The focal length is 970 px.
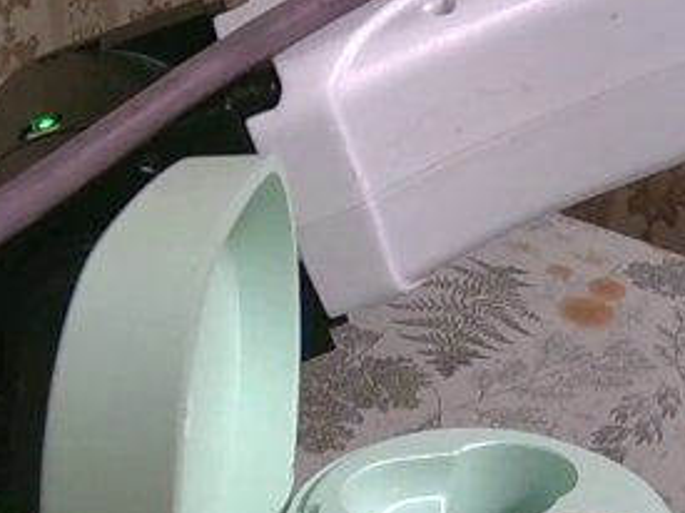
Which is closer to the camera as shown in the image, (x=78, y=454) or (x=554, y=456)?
(x=78, y=454)

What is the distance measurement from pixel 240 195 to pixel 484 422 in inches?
20.02

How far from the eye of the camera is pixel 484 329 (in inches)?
25.60

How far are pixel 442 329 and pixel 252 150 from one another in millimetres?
476

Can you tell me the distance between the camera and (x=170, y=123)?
179 millimetres

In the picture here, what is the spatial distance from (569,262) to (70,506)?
2.324 feet

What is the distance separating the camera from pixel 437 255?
0.203 m

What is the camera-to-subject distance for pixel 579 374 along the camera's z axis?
610 millimetres

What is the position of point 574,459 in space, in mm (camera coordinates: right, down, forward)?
(26, 23, 104)

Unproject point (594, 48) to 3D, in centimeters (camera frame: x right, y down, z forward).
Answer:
(5.0, -4.1, 19.2)

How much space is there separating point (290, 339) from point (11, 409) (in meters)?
0.110

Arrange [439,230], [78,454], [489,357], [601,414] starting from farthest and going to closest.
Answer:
[489,357] > [601,414] > [439,230] > [78,454]

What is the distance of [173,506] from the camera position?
0.055 metres

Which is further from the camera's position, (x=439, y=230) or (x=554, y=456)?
(x=439, y=230)

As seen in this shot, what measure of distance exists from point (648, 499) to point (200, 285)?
58 mm

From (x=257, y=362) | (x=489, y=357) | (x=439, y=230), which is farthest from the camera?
(x=489, y=357)

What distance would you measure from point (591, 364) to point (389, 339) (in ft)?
0.438

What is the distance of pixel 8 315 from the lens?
192 millimetres

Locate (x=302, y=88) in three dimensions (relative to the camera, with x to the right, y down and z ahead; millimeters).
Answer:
(-7, -30, 182)

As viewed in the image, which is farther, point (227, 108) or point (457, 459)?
point (227, 108)

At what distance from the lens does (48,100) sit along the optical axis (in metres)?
0.209

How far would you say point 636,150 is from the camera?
205mm

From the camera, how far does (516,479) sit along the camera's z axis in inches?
4.22
